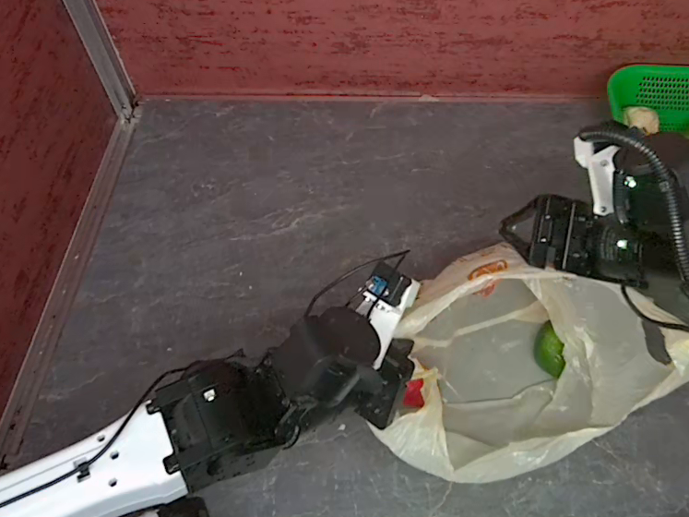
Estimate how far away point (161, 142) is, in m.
1.177
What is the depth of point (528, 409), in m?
0.854
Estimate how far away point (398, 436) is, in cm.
66.2
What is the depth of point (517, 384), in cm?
88.3
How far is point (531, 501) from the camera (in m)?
0.811
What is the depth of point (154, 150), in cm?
116.9
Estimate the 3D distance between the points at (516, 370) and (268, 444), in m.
0.475
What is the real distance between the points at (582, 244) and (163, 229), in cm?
71.8
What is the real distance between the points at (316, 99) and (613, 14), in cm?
54.7
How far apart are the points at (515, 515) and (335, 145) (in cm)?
64.6
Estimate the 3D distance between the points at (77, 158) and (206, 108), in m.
0.233
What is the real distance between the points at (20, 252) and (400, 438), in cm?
64.4
